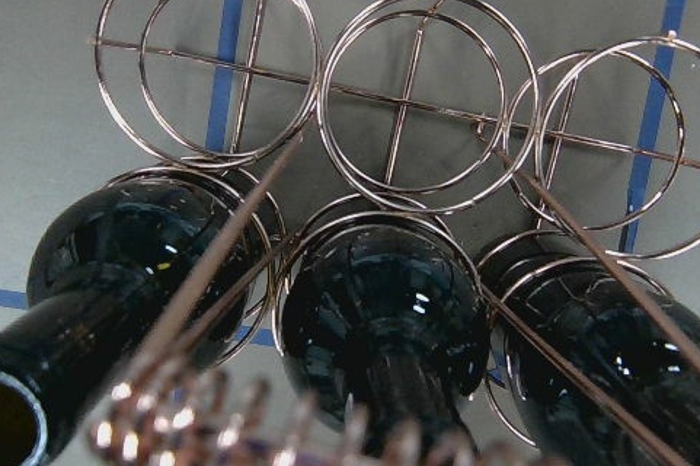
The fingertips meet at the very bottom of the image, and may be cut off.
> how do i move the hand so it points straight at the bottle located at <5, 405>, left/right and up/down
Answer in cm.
left: 7.9; up: 2.2
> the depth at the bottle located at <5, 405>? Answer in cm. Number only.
13.1
